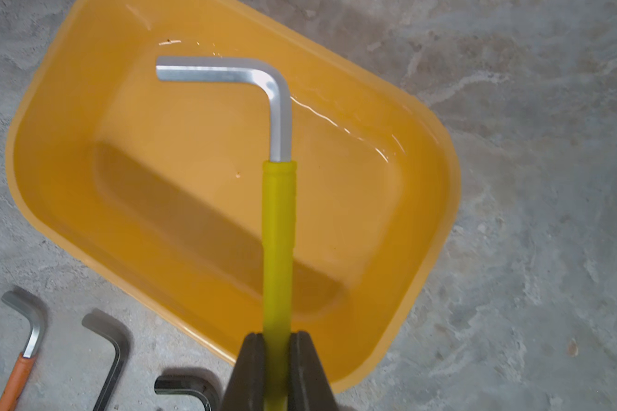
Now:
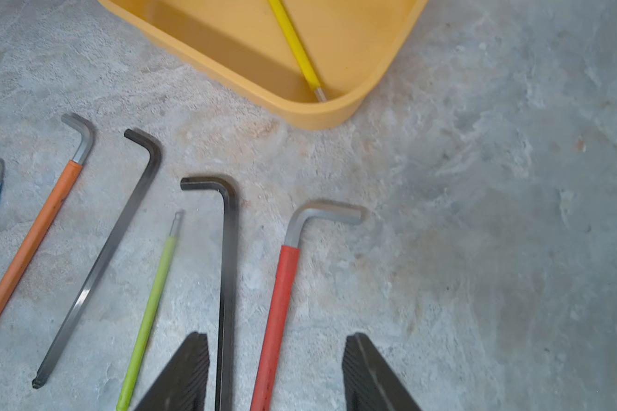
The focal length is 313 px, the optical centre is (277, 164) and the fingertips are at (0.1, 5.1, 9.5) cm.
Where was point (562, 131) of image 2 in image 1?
[556, 332]
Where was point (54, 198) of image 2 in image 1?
[9, 397]
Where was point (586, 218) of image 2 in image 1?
out of view
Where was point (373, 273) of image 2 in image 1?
out of view
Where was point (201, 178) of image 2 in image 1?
[179, 379]
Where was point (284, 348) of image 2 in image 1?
out of view
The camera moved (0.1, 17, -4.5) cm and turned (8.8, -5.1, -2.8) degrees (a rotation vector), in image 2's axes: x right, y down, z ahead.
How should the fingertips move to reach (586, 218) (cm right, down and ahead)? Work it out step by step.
Match in image 1: out of view, so can't triangulate
Estimated depth ≈ 20.9 cm
Right of the camera ≈ 20.8 cm
Down from the camera ≈ 3.3 cm
From the fingertips = (right, down, depth) - fingertips = (20.8, 3.3, 20.9) - (0.1, 5.1, 9.5) = (20.7, -1.8, 11.4) cm
Is that point where the fingertips would close? no
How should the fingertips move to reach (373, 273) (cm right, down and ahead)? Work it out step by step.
Match in image 1: out of view, so can't triangulate
Estimated depth ≈ 22.6 cm
Right of the camera ≈ 7.0 cm
Down from the camera ≈ 7.3 cm
From the fingertips = (right, down, depth) - fingertips = (7.0, 7.3, 22.6) - (0.1, 5.1, 9.5) = (6.9, 2.2, 13.1) cm
Is that point where the fingertips would close? no
